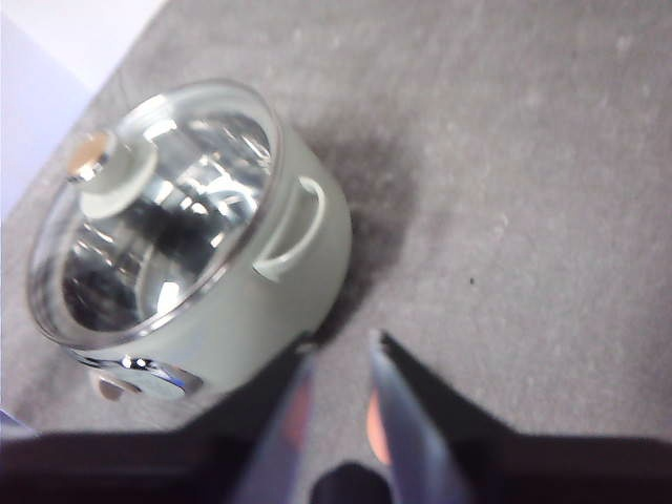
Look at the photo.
(1) What is the maximum extent of the lid? No need to be exact.
Solution: Around 232 mm long.
(2) Depth of the pot from the viewer? No need to be exact.
Solution: 474 mm, roughly.
(3) What is the distance between the camera and the lid? No need to be exact.
Solution: I'd estimate 439 mm.
